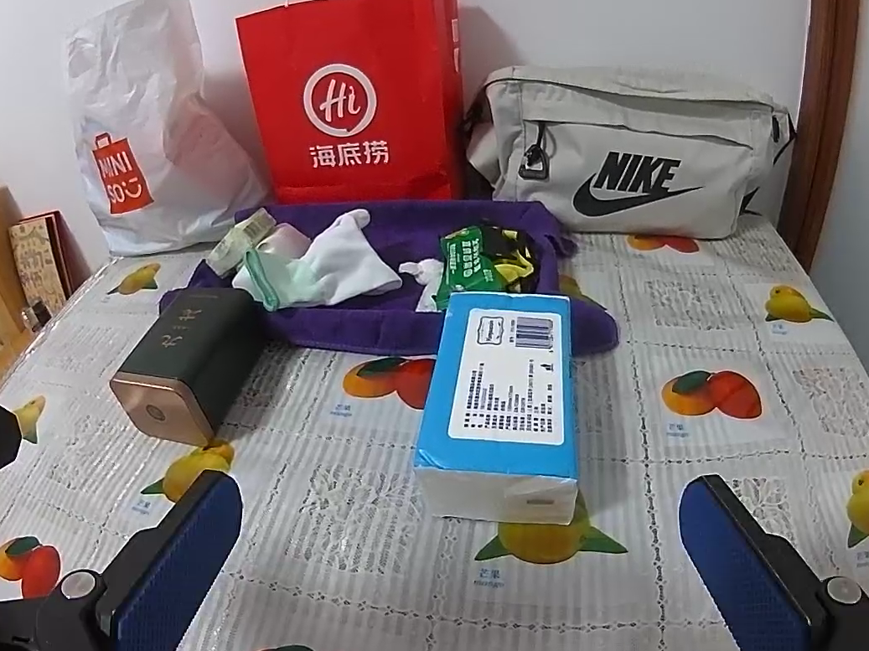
[request] Is the blue box at x=494, y=455 slimmer than 0.17 m? (yes/no)
[reply] Yes
[request] Picture-wise, does getting the purple towel at x=401, y=232 to the blue box at x=494, y=455 require moving it down or up?
[reply] down
[request] depth check: moving the purple towel at x=401, y=232 to the blue box at x=494, y=455, does it go closer to the camera or farther from it?
[reply] closer
[request] If the robot picked up the blue box at x=494, y=455 and carried it to the green snack packet, would that object end up farther from the camera or closer to it than where it started?
[reply] farther
[request] To land on the green snack packet, should the blue box at x=494, y=455 move up or down on screen?
[reply] up
